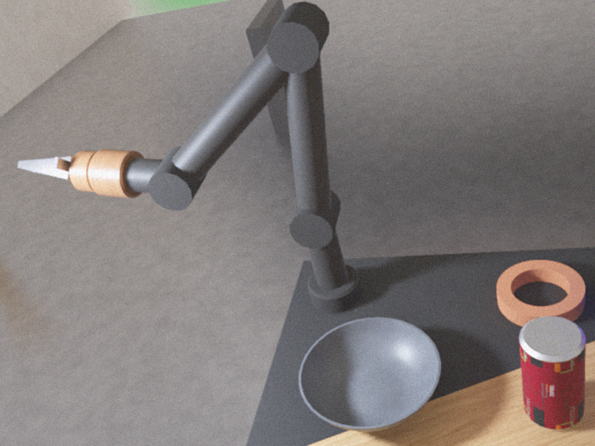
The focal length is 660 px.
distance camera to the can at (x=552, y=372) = 68.3 cm.
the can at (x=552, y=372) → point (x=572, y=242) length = 146.3 cm.
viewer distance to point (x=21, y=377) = 212.3 cm.
